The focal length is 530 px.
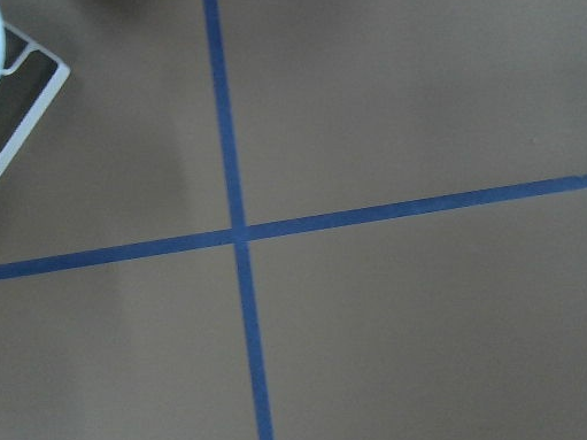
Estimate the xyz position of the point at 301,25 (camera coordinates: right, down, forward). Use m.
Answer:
(0.005, -0.130, 0.361)

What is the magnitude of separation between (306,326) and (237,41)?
0.640 ft

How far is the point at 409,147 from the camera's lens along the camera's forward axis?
0.360m

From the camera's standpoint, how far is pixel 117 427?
0.344 metres

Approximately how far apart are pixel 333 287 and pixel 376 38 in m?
0.170

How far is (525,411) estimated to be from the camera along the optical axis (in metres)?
0.355

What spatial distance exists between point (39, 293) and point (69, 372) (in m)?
0.055

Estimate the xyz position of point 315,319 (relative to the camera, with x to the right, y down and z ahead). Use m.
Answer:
(0.014, 0.066, 0.352)

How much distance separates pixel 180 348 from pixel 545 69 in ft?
1.011

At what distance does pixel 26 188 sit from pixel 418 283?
0.265 meters

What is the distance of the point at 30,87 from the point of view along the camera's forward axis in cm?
34.6

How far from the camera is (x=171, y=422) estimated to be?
346 millimetres

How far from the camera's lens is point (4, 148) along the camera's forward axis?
1.127 feet

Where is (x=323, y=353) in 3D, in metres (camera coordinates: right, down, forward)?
(0.020, 0.088, 0.352)

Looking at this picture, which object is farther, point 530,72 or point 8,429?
point 530,72

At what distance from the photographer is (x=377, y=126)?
360mm

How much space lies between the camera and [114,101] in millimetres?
353

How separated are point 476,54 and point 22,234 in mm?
325

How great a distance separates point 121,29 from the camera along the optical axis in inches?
14.01
